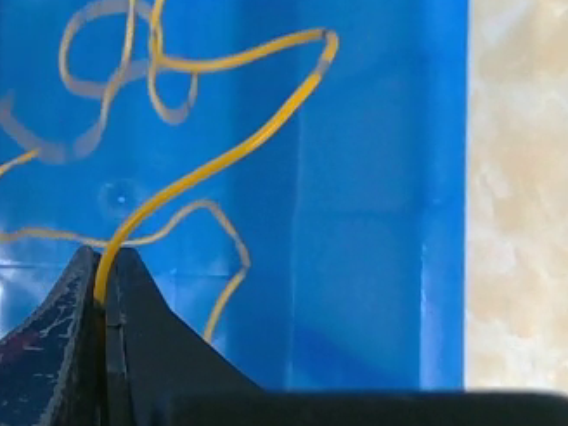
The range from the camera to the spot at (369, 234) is 0.207 metres.
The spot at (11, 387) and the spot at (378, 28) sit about 0.153 metres from each other.
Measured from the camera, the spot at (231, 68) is 0.276 metres away.
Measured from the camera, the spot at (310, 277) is 0.256 metres away.
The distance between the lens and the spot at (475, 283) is 0.300 metres.
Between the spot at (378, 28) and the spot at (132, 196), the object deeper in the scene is the spot at (132, 196).
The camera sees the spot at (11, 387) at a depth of 0.076 metres.
